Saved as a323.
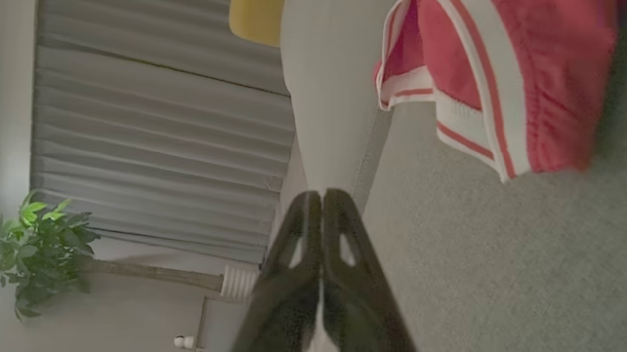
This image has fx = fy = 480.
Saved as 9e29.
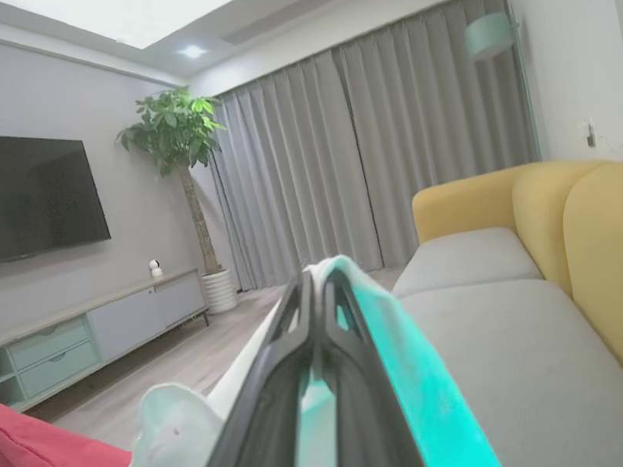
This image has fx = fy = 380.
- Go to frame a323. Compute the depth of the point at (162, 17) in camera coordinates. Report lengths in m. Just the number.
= 3.65
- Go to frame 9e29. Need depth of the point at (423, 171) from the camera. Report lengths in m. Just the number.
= 3.44
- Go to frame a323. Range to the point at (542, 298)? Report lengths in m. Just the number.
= 0.19
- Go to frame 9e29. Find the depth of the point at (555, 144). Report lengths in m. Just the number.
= 2.41
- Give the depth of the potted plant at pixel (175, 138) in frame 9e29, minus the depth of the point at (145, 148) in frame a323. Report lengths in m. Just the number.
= -0.78
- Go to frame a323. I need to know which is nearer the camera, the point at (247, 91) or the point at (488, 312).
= point at (488, 312)
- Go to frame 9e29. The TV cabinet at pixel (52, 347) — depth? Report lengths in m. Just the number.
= 1.99
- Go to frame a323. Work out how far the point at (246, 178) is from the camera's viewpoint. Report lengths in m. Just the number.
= 4.24
